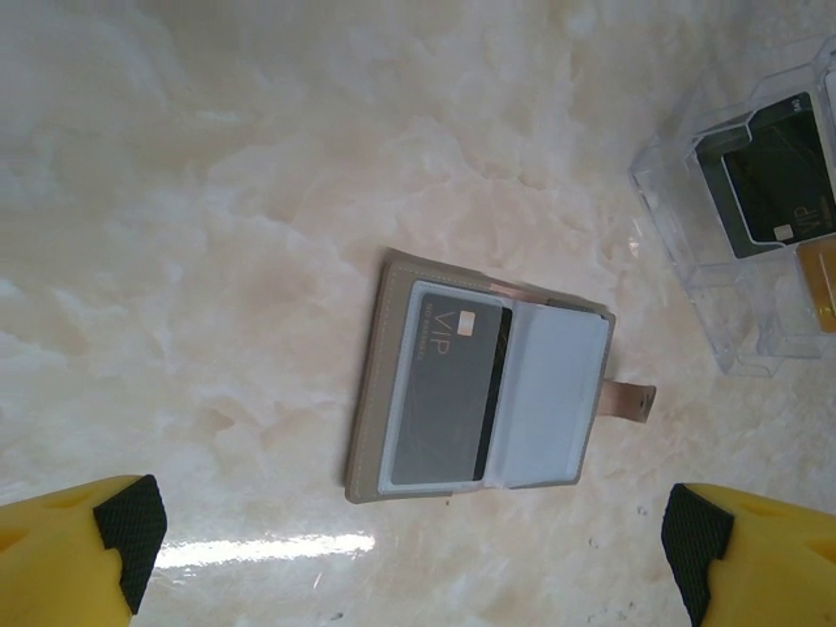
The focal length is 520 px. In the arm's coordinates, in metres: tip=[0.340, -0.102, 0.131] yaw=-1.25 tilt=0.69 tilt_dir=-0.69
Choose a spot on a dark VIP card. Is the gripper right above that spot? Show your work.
Dark VIP card: pixel (444, 392)
Where the gripper would land: (231, 380)
Offset right in the image ≈ 0.091 m
Offset up in the image ≈ -0.015 m
Image right, in the arm's axes = (cos(yaw), sin(yaw)) = (cos(-1.25), sin(-1.25)) = (0.315, -0.949)
Image up, in the arm's axes = (-sin(yaw), cos(yaw)) = (0.949, 0.315)
Move = offset right * image right + offset up * image up = 0.091 * (0.315, -0.949) + (-0.015) * (0.949, 0.315) = (0.014, -0.091) m
Target = tip + move = (0.340, -0.102) + (0.014, -0.091) = (0.354, -0.193) m
Length of the move = sqrt(0.014^2 + (-0.091)^2) = 0.092 m
Lined up (within 0.02 m)? 0.092 >= 0.02, so no
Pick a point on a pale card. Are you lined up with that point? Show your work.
Pale card: pixel (555, 405)
Where the gripper would land: (231, 380)
Offset right in the image ≈ 0.164 m
Offset up in the image ≈ -0.032 m
Image right, in the arm's axes = (cos(yaw), sin(yaw)) = (cos(-1.25), sin(-1.25)) = (0.315, -0.949)
Image up, in the arm's axes = (-sin(yaw), cos(yaw)) = (0.949, 0.315)
Move = offset right * image right + offset up * image up = 0.164 * (0.315, -0.949) + (-0.032) * (0.949, 0.315) = (0.021, -0.166) m
Target = tip + move = (0.340, -0.102) + (0.021, -0.166) = (0.361, -0.268) m
Length of the move = sqrt(0.021^2 + (-0.166)^2) = 0.167 m
Lined up (within 0.02 m)? 0.167 >= 0.02, so no
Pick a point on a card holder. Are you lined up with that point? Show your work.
Card holder: pixel (483, 392)
Where the gripper would land: (231, 380)
Offset right in the image ≈ 0.114 m
Offset up in the image ≈ -0.019 m
Image right, in the arm's axes = (cos(yaw), sin(yaw)) = (cos(-1.25), sin(-1.25)) = (0.315, -0.949)
Image up, in the arm's axes = (-sin(yaw), cos(yaw)) = (0.949, 0.315)
Move = offset right * image right + offset up * image up = 0.114 * (0.315, -0.949) + (-0.019) * (0.949, 0.315) = (0.018, -0.114) m
Target = tip + move = (0.340, -0.102) + (0.018, -0.114) = (0.358, -0.216) m
Length of the move = sqrt(0.018^2 + (-0.114)^2) = 0.115 m
Lined up (within 0.02 m)? 0.115 >= 0.02, so no
